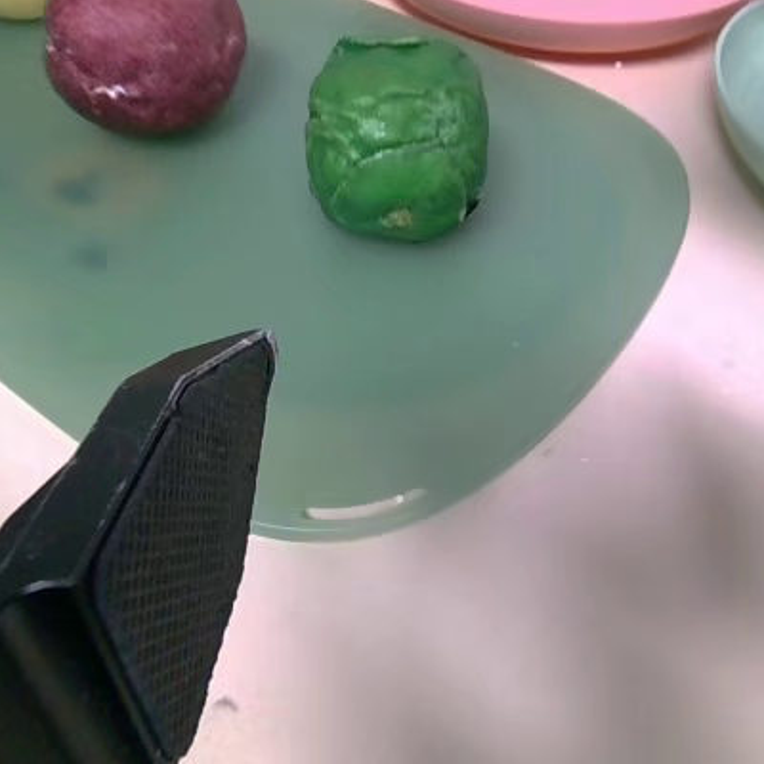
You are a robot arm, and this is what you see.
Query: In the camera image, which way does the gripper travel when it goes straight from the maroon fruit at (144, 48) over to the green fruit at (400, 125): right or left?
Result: right
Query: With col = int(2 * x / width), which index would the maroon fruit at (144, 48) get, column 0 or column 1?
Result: column 0
